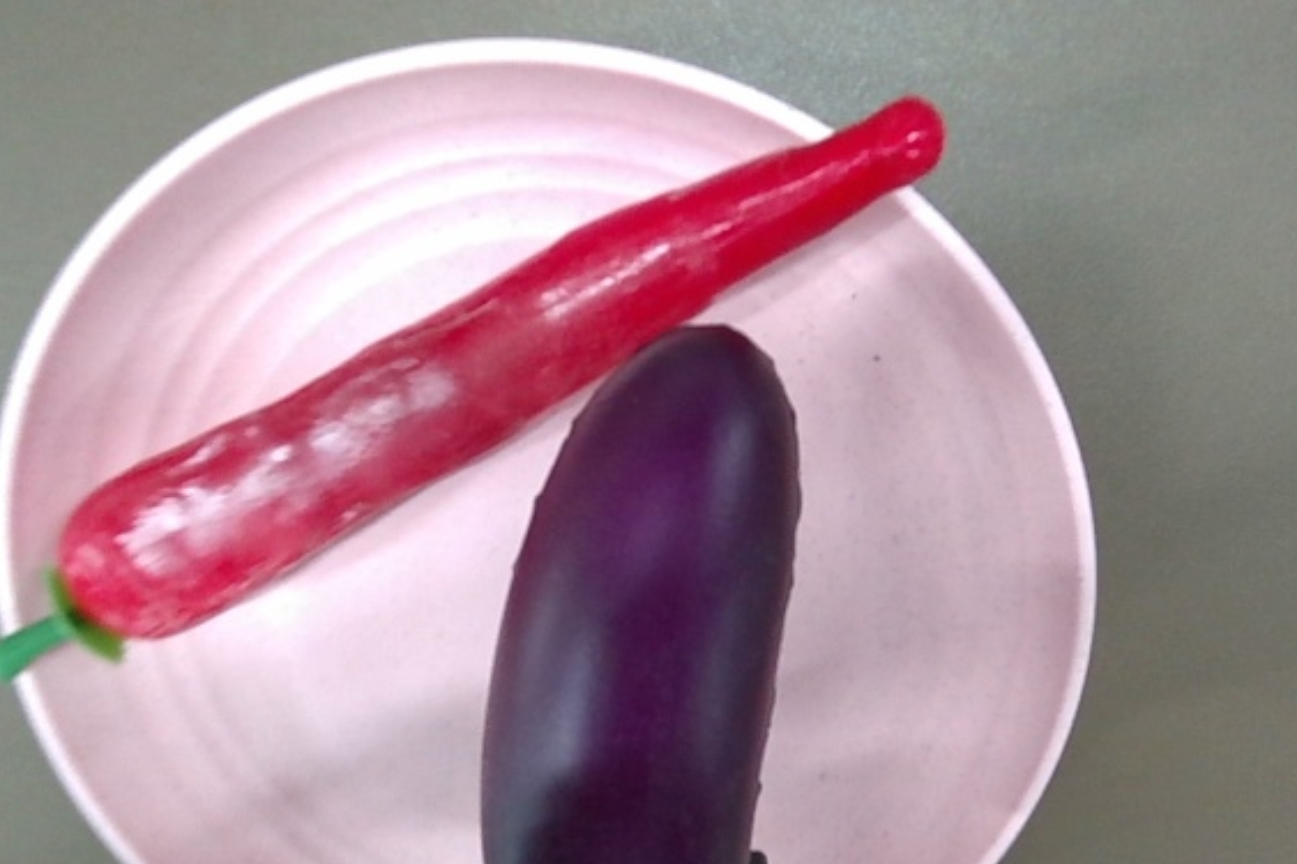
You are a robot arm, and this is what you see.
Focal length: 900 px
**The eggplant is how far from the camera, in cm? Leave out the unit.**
10.6

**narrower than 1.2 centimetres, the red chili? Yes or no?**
no

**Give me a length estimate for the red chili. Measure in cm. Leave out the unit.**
17.3

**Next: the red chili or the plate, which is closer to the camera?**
red chili

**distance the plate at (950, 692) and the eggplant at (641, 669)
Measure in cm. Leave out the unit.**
9.2

